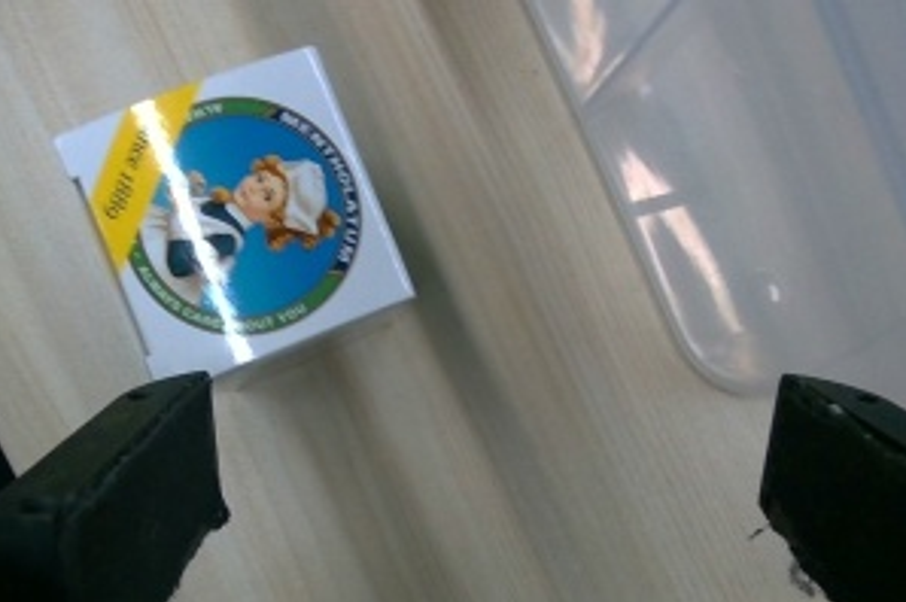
Tell me the width of the box near x=217, y=174 in the real world. Use millimetres. A rough figure will do. Leave out the unit. -> 42
